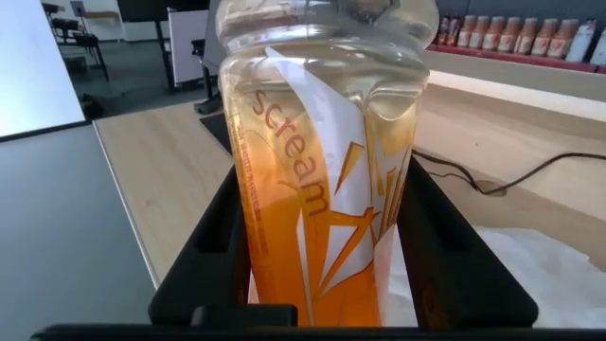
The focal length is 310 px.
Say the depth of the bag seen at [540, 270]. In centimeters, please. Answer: Roughly 21.2 cm from the viewpoint.
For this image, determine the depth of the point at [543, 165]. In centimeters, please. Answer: It's 40.9 cm away.
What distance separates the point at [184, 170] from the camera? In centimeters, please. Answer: Estimated at 52.0 cm.
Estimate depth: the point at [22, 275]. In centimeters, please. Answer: Estimated at 152.1 cm.
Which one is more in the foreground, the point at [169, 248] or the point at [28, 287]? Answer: The point at [169, 248] is in front.
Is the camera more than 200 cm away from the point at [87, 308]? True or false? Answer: false
